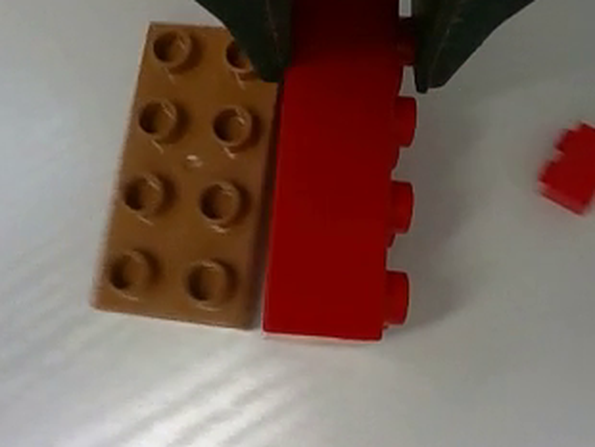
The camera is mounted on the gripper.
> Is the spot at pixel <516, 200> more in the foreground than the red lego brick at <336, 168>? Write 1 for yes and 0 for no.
0
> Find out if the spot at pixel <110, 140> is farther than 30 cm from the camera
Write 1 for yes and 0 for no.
0
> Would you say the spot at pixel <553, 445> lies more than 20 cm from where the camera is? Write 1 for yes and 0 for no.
0
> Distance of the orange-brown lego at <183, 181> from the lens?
15.7 cm.
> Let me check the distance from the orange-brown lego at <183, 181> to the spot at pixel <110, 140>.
2.4 cm.
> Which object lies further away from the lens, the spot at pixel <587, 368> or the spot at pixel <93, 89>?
The spot at pixel <93, 89>.
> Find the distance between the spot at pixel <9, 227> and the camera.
16.8 cm.
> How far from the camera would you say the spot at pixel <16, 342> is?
16.3 cm.
